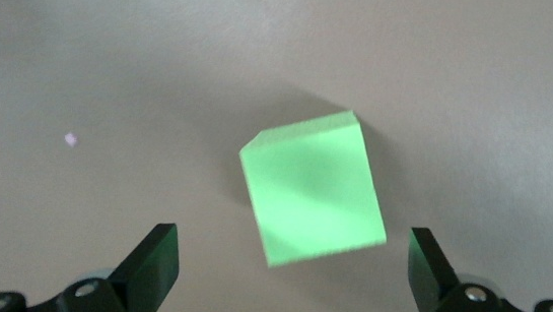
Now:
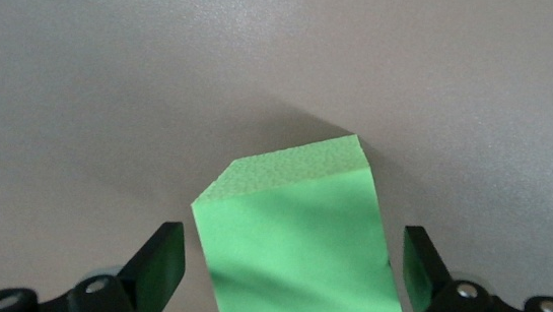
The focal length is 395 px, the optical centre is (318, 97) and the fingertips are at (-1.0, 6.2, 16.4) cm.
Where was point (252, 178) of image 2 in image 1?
[277, 136]
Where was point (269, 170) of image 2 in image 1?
[289, 132]
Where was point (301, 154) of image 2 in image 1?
[312, 123]
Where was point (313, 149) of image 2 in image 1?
[319, 120]
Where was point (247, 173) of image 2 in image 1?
[274, 134]
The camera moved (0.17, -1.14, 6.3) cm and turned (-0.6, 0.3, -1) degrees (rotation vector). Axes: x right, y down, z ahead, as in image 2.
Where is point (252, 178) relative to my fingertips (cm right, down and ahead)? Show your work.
Same point in image 1: (277, 136)
Lens distortion: small
Without the rotation = (277, 136) rotated by (0.6, -0.3, 1) degrees = (274, 131)
Shift in y = 131 - 178 = -47 px
Pixels from centre = 131 - 97 = 34 px
Depth = (focal length * move down - pixels from centre * move ahead) / shift = (395 * (-1.14) - 34 * 6.3) / (-47) = (-450.3 - 214.2) / (-47) = -664.5 / (-47) = 14.1 cm
Right of the camera = (x - centre x) * depth / focal length = (252 - 318) * 14.1 / 395 = -2.4 cm
Down from the camera = (y - centre y) * depth / focal length = (178 - 97) * 14.1 / 395 = 2.9 cm
Offset = (right, down, depth) - fingertips = (-2.4, 2.9, 14.1) - (-1.0, 6.2, 16.4) = (-1.4, -3.3, -2.3) cm
Would closing now pinch that exact spot? no
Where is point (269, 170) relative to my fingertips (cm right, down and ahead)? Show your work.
Same point in image 1: (289, 132)
Lens distortion: small
Without the rotation = (289, 132) rotated by (0.6, -0.3, 1) degrees = (286, 127)
Shift in y = 127 - 170 = -43 px
Pixels from centre = 127 - 97 = 30 px
Depth = (focal length * move down - pixels from centre * move ahead) / shift = (395 * (-1.14) - 30 * 6.3) / (-43) = (-450.3 - 189) / (-43) = -639.3 / (-43) = 14.9 cm
Right of the camera = (x - centre x) * depth / focal length = (269 - 318) * 14.9 / 395 = -1.8 cm
Down from the camera = (y - centre y) * depth / focal length = (170 - 97) * 14.9 / 395 = 2.8 cm
Offset = (right, down, depth) - fingertips = (-1.8, 2.8, 14.9) - (-1.0, 6.2, 16.4) = (-0.8, -3.4, -1.5) cm
Would closing now pinch that exact spot? no
